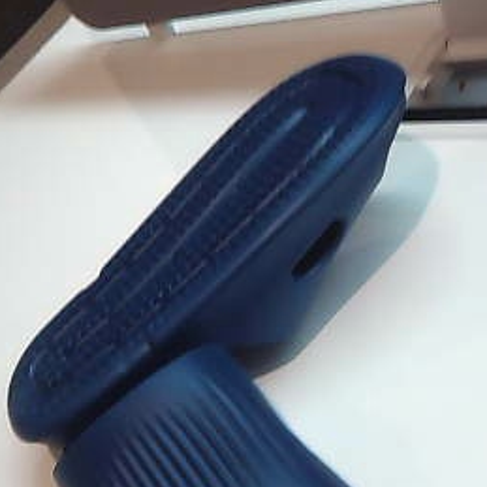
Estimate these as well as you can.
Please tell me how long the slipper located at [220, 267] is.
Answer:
Best guess, 0.256 m.
